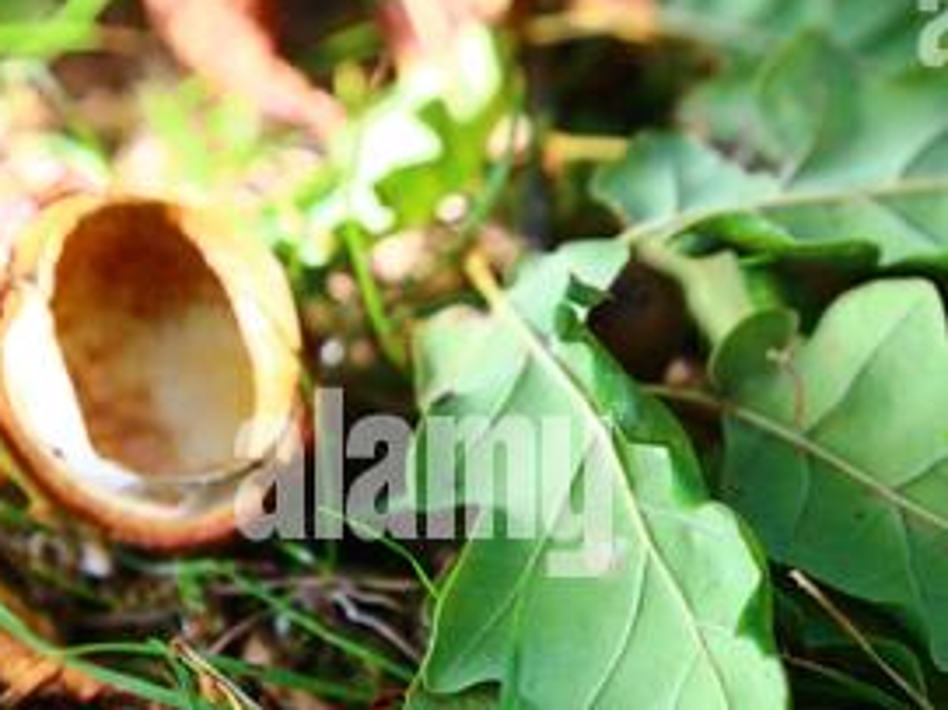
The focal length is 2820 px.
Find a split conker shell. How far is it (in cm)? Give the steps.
Position in the image: (138, 365)
Opposite edges: (54, 204), (229, 536)
Span in pixels = sqrt((229 - 54)^2 + (536 - 204)^2) = 375 px
True span: about 4.7 cm
Depth = focal length * true span / span in pixels = 2820 * 4.7 / 375 = 35.3 cm
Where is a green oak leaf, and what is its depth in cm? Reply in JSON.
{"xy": [613, 620], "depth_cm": 31.2}
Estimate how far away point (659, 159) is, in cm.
36.8
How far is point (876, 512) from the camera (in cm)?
32.3
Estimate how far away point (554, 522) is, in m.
0.322
